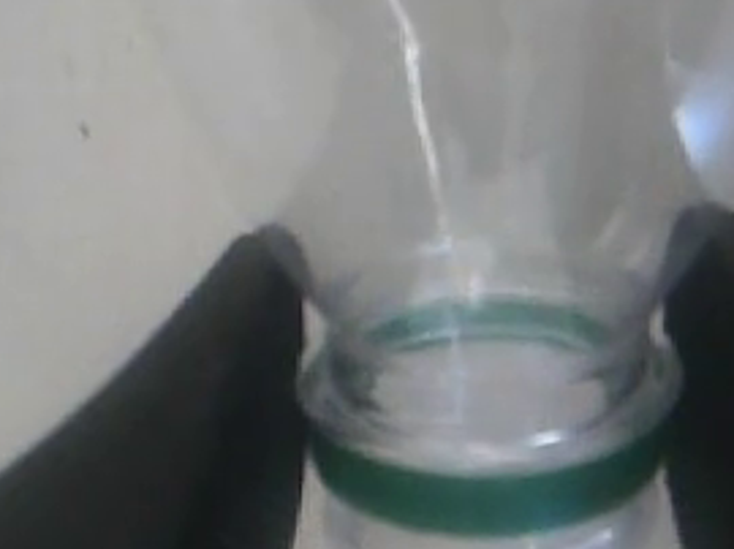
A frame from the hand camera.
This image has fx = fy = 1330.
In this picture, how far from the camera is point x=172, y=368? 10.2 centimetres
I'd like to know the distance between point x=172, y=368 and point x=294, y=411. 2.1 centimetres
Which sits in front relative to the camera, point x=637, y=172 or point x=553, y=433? point x=553, y=433
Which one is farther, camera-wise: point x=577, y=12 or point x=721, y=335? point x=577, y=12
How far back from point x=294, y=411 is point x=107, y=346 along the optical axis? 5.8 centimetres
